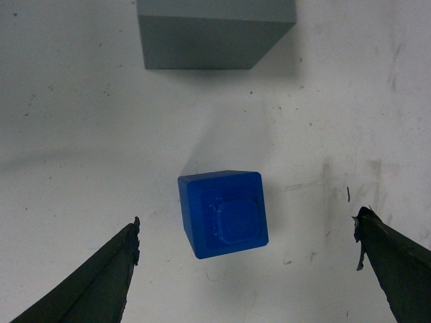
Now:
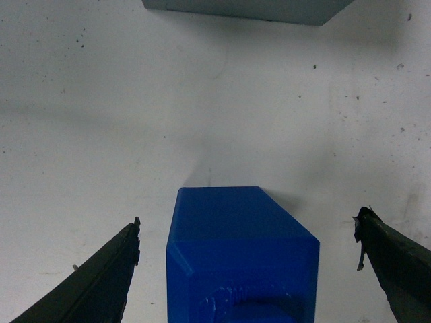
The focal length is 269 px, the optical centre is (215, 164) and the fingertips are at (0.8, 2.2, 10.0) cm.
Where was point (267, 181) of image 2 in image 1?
[233, 165]
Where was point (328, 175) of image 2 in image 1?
[271, 157]
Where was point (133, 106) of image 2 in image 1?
[143, 128]
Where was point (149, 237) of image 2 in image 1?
[162, 213]
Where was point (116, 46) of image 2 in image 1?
[129, 92]
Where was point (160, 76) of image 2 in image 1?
[158, 108]
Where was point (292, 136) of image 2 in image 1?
[244, 135]
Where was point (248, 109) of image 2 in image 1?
[215, 122]
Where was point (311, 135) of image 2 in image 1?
[256, 134]
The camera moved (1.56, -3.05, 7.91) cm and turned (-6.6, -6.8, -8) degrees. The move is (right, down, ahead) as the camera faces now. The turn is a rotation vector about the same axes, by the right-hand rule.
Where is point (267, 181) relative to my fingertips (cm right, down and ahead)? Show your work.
In image 1: (233, 165)
Lens distortion: small
Corrected for the turn = (233, 165) rotated by (6.6, 6.8, 8) degrees = (267, 139)
Shift in y = 139 - 181 = -42 px
Pixels from centre = 139 - 164 = -25 px
Depth = (focal length × move down - pixels from centre × move ahead) / shift = (269 × (-3.05) - (-25) × 7.91) / (-42) = (-820.45 - (-197.75)) / (-42) = -622.7 / (-42) = 14.8 cm
Right of the camera = (x - centre x) × depth / focal length = (267 - 215) × 14.8 / 269 = 2.9 cm
Down from the camera = (y - centre y) × depth / focal length = (181 - 164) × 14.8 / 269 = 0.9 cm
From the fingertips = (right, down, depth) - fingertips = (2.9, 0.9, 14.8) - (0.8, 2.2, 10.0) = (2.1, -1.3, 4.8) cm
Between the fingers? no
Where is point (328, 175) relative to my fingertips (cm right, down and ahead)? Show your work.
In image 1: (271, 157)
Lens distortion: small
Corrected for the turn = (271, 157) rotated by (6.6, 6.8, 8) degrees = (309, 136)
Shift in y = 136 - 175 = -39 px
Pixels from centre = 136 - 164 = -28 px
Depth = (focal length × move down - pixels from centre × move ahead) / shift = (269 × (-3.05) - (-28) × 7.91) / (-39) = (-820.45 - (-221.48)) / (-39) = -598.97 / (-39) = 15.4 cm
Right of the camera = (x - centre x) × depth / focal length = (328 - 215) × 15.4 / 269 = 6.5 cm
Down from the camera = (y - centre y) × depth / focal length = (175 - 164) × 15.4 / 269 = 0.6 cm
From the fingertips = (right, down, depth) - fingertips = (6.5, 0.6, 15.4) - (0.8, 2.2, 10.0) = (5.7, -1.6, 5.4) cm
Between the fingers? no
